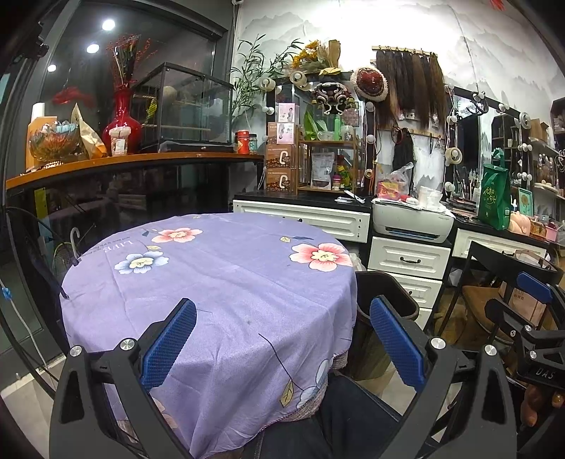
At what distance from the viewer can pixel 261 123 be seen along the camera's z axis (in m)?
1.487

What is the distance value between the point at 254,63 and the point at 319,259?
1.633 metres

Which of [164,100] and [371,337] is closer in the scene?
[371,337]

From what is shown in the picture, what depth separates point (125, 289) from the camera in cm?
32.0

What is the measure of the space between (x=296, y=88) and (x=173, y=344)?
1.622m

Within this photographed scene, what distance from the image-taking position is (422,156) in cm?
110.7

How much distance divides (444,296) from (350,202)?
0.851m

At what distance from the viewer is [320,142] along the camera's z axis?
3.706 ft

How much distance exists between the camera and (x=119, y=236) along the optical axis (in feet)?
1.976

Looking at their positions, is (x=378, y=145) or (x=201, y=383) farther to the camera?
(x=378, y=145)

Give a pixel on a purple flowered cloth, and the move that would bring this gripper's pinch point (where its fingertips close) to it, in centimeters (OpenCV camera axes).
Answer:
(219, 282), offset (-11.6, 4.8, 24.8)

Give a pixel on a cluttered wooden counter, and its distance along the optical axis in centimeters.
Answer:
(134, 161), 65.3 centimeters

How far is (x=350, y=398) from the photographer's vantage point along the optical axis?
1.001ft

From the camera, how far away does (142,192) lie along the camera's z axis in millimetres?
1727

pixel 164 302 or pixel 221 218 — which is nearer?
pixel 164 302

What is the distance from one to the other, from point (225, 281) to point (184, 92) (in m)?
1.331

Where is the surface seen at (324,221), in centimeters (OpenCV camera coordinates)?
(20.8, -8.0, 107.5)

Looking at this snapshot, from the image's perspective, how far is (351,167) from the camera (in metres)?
1.215

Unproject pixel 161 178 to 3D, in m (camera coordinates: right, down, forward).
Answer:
(-1.140, -0.552, 1.751)
